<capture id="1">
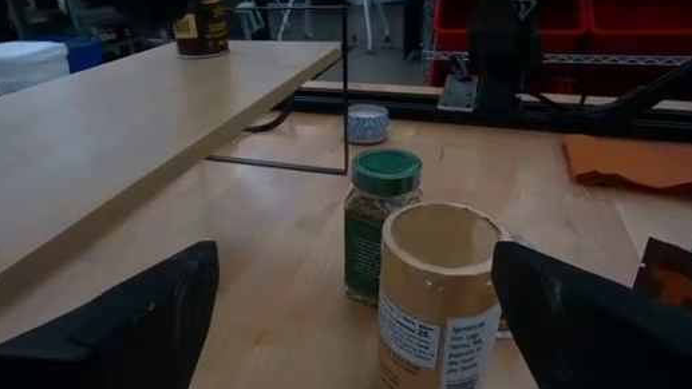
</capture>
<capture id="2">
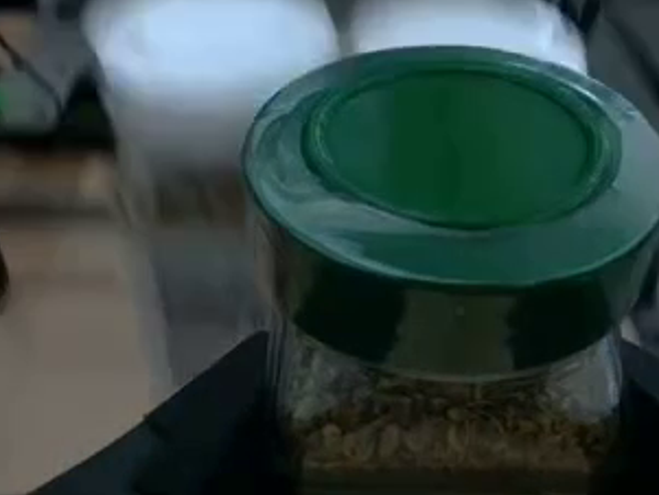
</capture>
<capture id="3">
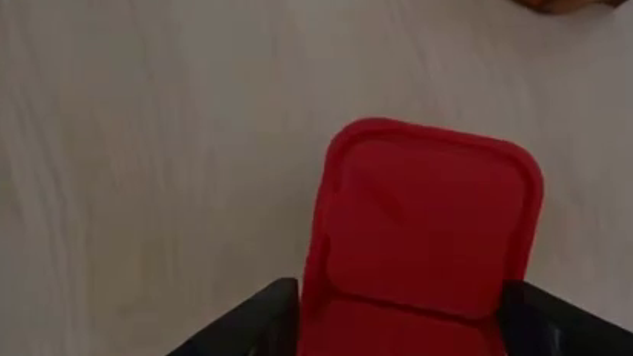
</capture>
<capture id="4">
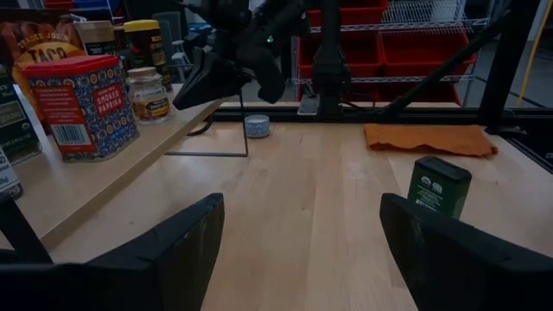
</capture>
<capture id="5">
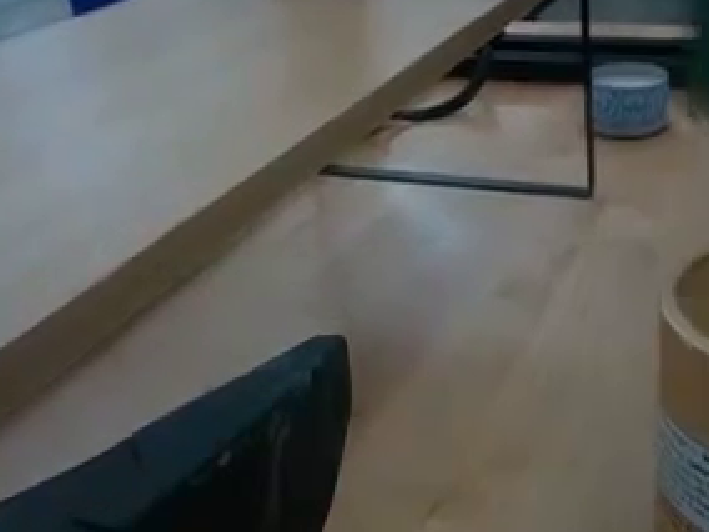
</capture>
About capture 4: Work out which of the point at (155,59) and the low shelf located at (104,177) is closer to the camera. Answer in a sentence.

Of the two, the point at (155,59) and the low shelf located at (104,177), the one nearest the camera is the low shelf located at (104,177).

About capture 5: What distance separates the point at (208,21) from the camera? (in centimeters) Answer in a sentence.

In camera coordinates, the point at (208,21) has a depth of 36.1 centimeters.

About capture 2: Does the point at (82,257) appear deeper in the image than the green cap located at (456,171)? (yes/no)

Yes.

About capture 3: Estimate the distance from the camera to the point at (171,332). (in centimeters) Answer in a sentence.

The point at (171,332) sits 19.9 centimeters from the camera.

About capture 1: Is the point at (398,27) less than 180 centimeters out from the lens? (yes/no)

No.

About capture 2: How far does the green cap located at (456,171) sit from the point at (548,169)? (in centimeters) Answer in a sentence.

A string stretched from the point at (548,169) to the green cap located at (456,171) would measure 0.9 centimeters.

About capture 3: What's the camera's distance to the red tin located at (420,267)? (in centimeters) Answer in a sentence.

The estimated depth of the red tin located at (420,267) from the camera is 10.5 centimeters.

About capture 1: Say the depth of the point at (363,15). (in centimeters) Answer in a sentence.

The point at (363,15) appears at a camera distance of 433.8 centimeters.

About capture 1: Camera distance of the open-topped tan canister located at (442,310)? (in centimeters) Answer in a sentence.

From the lens, the open-topped tan canister located at (442,310) is about 19.1 centimeters away.

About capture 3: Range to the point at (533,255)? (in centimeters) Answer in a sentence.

Looking through the camera, the point at (533,255) is about 17.4 centimeters away.

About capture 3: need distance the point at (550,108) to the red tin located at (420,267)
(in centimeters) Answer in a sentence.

The vector from the point at (550,108) to the red tin located at (420,267) has a length of 10.0 centimeters.

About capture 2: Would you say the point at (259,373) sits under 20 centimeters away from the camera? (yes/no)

Yes.

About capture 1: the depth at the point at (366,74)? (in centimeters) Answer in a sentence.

By my estimate, the point at (366,74) is 332.5 centimeters from the camera.

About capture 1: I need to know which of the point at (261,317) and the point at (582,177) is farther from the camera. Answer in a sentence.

For the point at (261,317) versus the point at (582,177), the deeper object is the point at (582,177).

